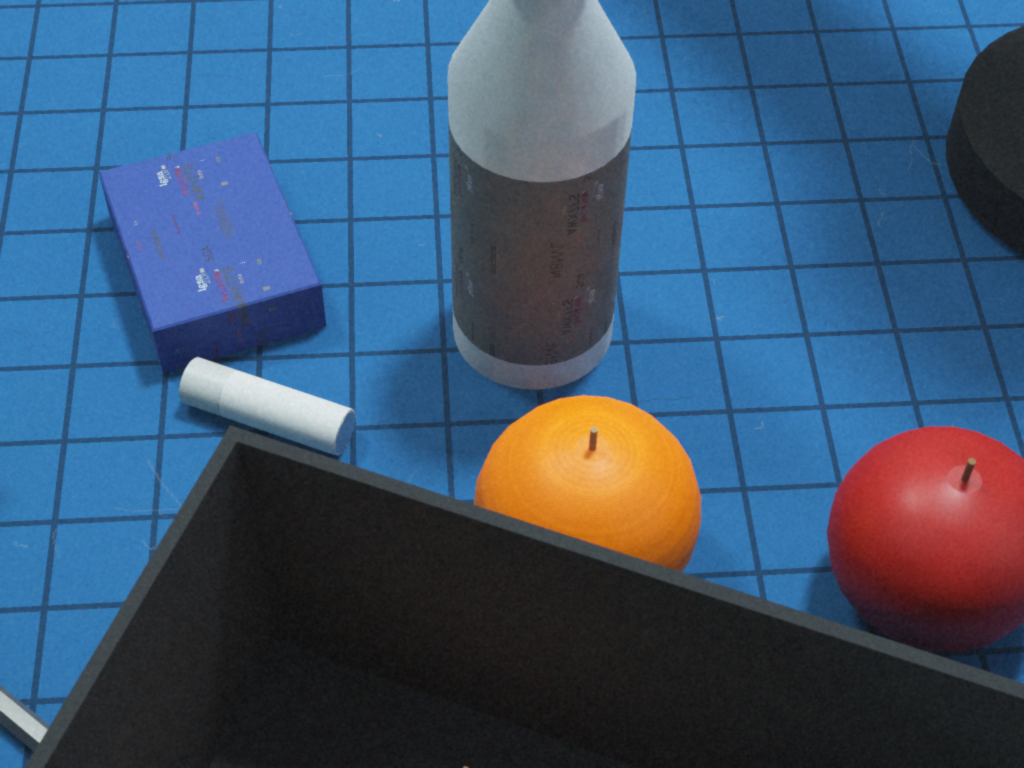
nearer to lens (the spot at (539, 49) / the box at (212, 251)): spot at (539, 49)
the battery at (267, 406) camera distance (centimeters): 62.4
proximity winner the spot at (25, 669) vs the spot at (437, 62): spot at (25, 669)
